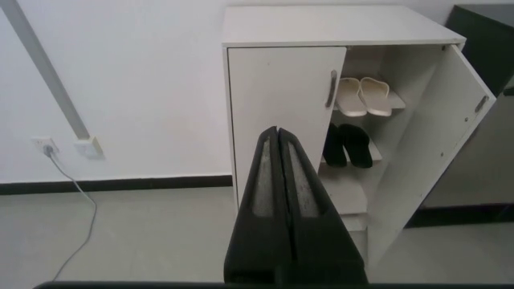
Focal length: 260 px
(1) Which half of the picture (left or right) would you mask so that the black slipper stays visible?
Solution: Left
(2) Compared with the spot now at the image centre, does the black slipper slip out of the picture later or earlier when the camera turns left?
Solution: Earlier
